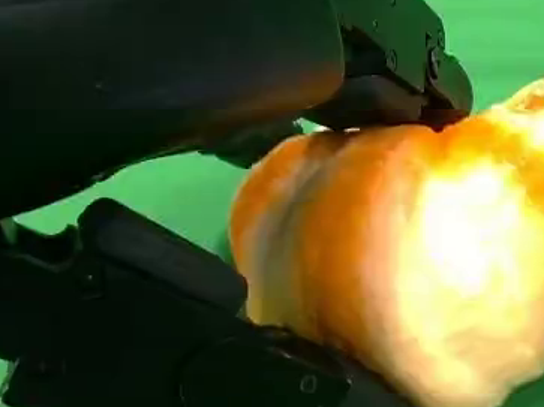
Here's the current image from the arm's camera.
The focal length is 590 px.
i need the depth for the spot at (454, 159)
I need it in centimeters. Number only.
11.0
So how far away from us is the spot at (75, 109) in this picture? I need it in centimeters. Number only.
6.5
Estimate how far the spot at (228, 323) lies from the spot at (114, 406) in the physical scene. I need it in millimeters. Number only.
19
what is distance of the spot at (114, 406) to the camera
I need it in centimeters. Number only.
8.3
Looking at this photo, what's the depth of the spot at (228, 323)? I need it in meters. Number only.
0.088
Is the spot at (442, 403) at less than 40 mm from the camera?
No
